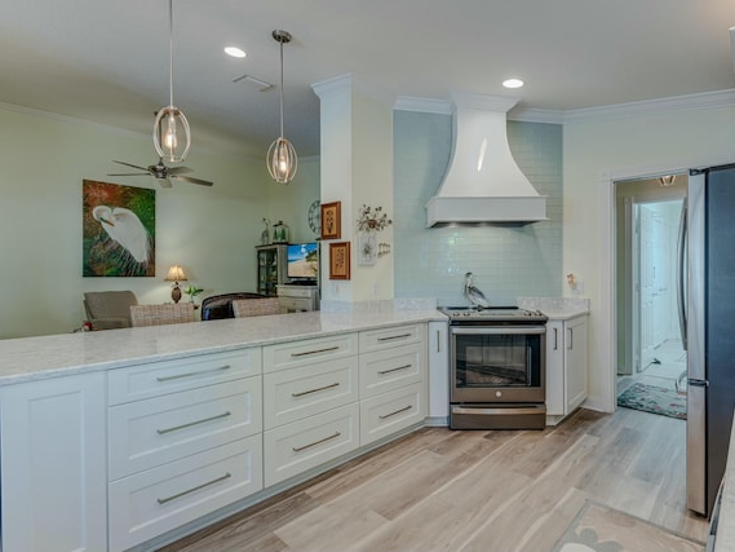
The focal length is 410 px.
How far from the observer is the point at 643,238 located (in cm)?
573

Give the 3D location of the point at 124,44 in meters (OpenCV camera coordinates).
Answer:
(-1.70, -1.62, 2.91)

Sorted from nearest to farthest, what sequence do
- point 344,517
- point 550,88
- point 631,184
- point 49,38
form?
1. point 344,517
2. point 49,38
3. point 550,88
4. point 631,184

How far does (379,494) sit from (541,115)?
361 cm

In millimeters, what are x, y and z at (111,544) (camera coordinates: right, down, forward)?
(-1068, 1124, 1733)

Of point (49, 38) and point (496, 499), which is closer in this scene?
point (496, 499)

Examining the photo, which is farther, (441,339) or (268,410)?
(441,339)

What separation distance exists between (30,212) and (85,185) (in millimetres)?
647

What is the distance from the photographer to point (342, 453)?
104 inches

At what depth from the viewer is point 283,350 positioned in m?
2.31

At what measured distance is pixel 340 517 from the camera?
84.4 inches

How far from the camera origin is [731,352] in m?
1.97

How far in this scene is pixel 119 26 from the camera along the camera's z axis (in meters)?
2.68

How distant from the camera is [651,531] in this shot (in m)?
1.90

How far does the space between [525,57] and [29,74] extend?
4.07m

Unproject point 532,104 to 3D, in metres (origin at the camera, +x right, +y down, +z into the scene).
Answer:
(1.53, -1.58, 3.73)

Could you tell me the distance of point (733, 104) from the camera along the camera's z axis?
3.28 m

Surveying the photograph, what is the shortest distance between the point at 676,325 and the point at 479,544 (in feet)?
25.3

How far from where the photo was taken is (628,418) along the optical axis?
3.54m

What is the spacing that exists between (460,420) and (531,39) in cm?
279

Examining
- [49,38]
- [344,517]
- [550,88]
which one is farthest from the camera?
[550,88]

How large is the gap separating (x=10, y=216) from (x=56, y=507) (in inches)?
166
